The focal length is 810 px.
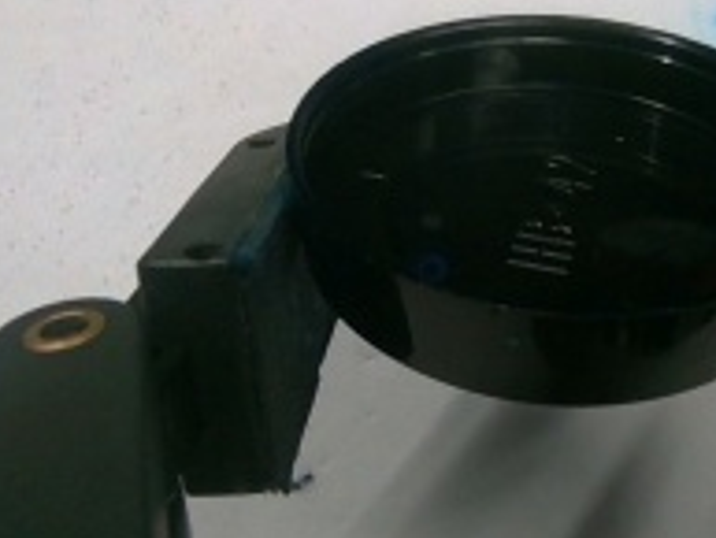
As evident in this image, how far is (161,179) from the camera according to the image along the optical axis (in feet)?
0.522

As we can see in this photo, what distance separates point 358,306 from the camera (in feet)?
0.268

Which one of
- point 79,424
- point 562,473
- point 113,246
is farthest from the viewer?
point 113,246

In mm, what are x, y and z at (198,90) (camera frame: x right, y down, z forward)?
(-31, -36, 167)

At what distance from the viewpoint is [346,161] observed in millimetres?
97

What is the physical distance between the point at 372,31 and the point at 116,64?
2.07 inches

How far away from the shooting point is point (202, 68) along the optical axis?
0.554 ft

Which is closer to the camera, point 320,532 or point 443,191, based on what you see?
point 443,191

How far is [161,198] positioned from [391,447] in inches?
2.55

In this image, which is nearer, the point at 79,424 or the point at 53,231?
the point at 79,424

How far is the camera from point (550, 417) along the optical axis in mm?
125

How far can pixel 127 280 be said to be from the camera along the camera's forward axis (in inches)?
5.95

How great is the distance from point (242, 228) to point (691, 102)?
0.185 ft

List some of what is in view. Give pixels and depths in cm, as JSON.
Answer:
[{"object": "black cap", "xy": [562, 217], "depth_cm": 9.7}]

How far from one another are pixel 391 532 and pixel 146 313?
0.204ft

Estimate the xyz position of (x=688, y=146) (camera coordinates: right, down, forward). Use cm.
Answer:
(4.1, -1.5, 9.5)

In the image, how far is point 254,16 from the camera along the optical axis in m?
0.173

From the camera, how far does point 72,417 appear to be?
6.7cm
